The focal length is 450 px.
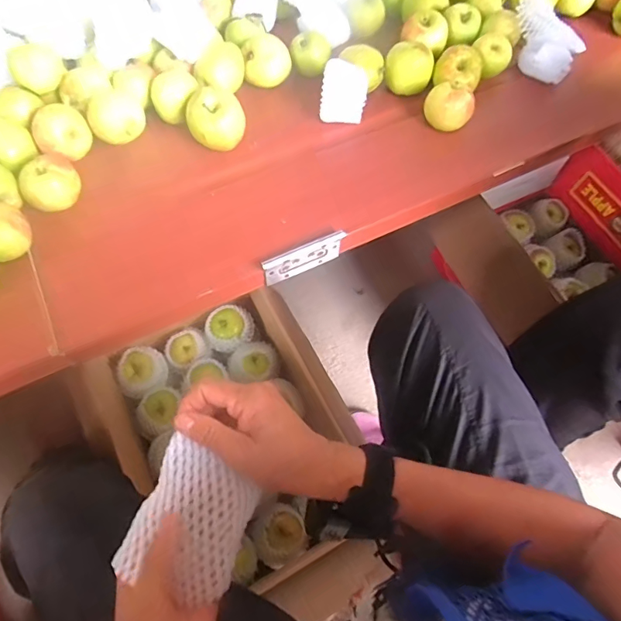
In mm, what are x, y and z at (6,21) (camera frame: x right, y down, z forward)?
(-422, -401, 606)

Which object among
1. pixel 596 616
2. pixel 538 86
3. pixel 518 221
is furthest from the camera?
pixel 518 221

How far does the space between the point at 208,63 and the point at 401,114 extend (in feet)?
0.904

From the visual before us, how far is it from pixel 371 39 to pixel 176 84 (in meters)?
0.328

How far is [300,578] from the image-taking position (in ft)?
1.816

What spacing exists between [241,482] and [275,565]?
1.316ft

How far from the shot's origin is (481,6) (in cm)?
67.9

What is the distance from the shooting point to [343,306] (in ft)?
3.185

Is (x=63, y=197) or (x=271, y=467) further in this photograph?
(x=63, y=197)

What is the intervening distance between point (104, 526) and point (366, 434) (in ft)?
1.582

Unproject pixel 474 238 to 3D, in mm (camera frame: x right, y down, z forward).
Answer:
(278, -123, 777)

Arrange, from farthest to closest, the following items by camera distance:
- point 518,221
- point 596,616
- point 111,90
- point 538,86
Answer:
point 518,221 > point 538,86 > point 111,90 > point 596,616

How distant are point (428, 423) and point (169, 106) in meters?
0.497

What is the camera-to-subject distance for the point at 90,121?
0.554 meters

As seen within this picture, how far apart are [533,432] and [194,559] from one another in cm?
33.4

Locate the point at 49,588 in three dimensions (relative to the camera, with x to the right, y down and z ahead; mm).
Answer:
(-207, 220, 350)

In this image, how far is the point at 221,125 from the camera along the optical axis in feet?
1.803

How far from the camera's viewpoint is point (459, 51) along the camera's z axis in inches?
24.32

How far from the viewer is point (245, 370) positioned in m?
0.698

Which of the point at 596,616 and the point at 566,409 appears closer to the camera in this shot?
the point at 596,616

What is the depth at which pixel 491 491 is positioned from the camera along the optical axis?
32.2 centimetres

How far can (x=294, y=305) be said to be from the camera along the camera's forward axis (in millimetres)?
963

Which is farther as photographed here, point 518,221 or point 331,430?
point 518,221
